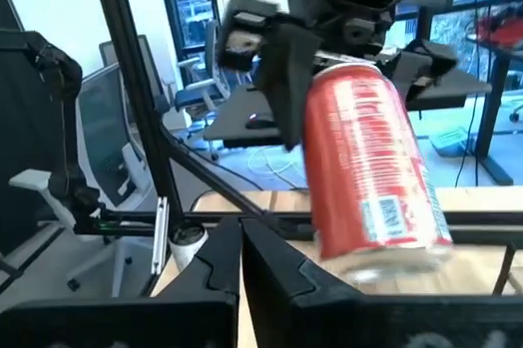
How long is the can seen at column 376, row 211, as best you can tell? Give it in mm. Just the number.
124

